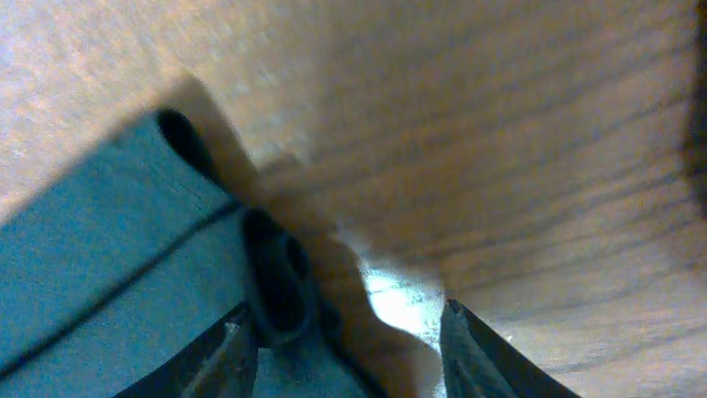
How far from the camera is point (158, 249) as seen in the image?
4.46 inches

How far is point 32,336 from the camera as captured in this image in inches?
5.18

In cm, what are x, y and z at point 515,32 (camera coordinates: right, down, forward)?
(3.7, -3.8, 8.3)

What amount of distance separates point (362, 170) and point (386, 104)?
18mm

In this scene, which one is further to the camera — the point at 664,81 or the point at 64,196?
the point at 64,196

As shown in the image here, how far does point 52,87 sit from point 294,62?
0.246 feet

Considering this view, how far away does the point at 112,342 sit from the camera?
0.127 meters

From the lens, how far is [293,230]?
0.103m

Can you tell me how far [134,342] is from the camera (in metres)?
0.125

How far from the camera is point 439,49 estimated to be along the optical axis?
86 mm

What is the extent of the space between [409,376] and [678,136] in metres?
0.091

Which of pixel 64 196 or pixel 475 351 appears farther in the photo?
pixel 64 196

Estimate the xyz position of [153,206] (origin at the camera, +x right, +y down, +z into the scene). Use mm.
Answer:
(-61, 2, 110)

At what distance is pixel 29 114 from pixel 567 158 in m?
0.152

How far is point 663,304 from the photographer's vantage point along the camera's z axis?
0.302 feet

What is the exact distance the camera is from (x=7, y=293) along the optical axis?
0.126 m

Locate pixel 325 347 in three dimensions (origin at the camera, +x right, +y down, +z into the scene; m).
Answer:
(-0.008, 0.043, 0.106)

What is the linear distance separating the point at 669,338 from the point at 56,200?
0.591 feet

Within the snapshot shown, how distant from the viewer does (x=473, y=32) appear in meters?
0.084

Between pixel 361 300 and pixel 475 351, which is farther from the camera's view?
pixel 361 300

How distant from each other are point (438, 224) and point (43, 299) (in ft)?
0.452
